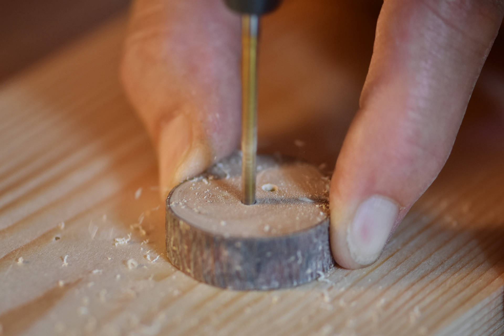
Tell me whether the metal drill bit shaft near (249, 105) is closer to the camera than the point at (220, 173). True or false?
True.
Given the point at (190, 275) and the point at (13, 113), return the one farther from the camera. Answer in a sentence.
Of the two, the point at (190, 275) and the point at (13, 113), the farther is the point at (13, 113).
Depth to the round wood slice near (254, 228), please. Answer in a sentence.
Judging by eye, the round wood slice near (254, 228) is 12.9cm from the camera.
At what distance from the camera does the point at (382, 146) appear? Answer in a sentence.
Relative to the camera, the point at (382, 146) sits at a depth of 13.8cm.
